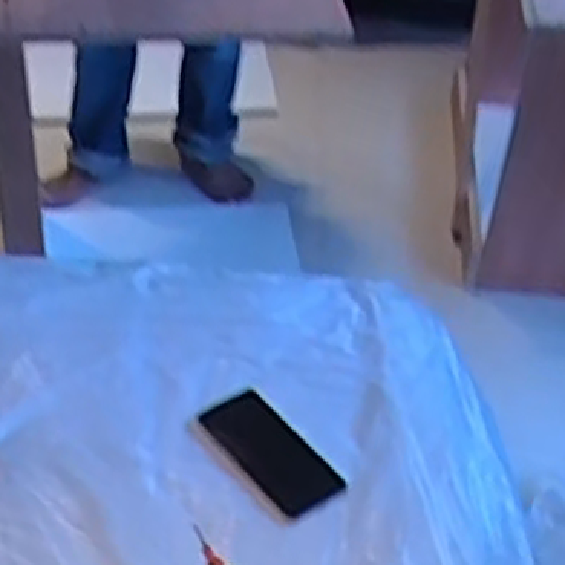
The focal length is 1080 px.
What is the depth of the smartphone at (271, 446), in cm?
110.1
